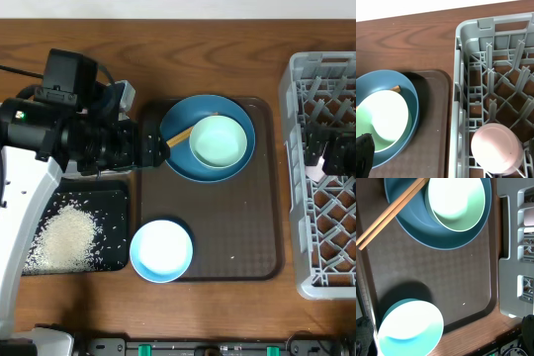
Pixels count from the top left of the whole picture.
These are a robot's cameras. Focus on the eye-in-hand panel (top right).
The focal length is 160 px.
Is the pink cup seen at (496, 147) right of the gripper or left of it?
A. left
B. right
B. right
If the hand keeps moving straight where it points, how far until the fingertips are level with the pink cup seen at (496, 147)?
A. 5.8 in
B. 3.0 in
B. 3.0 in
